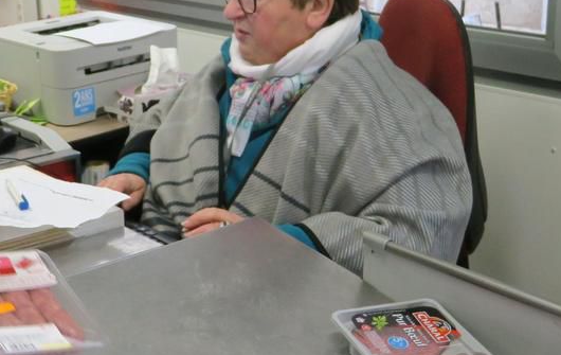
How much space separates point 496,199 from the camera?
2.22m

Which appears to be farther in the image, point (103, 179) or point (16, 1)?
point (16, 1)

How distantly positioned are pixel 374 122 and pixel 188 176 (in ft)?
1.34

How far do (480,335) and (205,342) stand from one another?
0.33m

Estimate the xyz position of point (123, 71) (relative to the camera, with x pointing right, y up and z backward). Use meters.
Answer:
(-0.45, 0.30, -2.41)

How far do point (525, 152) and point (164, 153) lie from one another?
2.88 ft

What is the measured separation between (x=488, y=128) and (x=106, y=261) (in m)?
1.24

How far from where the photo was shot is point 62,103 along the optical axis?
2292 millimetres

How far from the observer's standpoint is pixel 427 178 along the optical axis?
61.1 inches

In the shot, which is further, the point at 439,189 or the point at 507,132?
the point at 507,132

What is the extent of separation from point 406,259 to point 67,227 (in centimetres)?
51

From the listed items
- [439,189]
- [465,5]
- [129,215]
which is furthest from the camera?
[465,5]

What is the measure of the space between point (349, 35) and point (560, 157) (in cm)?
65

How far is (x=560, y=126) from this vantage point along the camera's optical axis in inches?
80.5

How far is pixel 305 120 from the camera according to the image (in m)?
1.62

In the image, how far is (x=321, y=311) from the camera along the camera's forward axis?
3.69ft

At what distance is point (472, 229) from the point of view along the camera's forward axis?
6.03 feet

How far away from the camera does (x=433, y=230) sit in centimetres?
152

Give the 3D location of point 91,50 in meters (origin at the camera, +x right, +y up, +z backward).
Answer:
(-0.52, 0.35, -2.31)

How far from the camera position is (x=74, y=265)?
124 cm

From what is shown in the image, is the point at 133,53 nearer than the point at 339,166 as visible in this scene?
No

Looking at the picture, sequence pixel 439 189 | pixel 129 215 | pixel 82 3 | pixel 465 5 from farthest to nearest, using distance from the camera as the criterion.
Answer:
pixel 82 3, pixel 465 5, pixel 129 215, pixel 439 189

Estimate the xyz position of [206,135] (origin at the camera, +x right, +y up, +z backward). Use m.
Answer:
(-0.15, 0.09, -1.77)
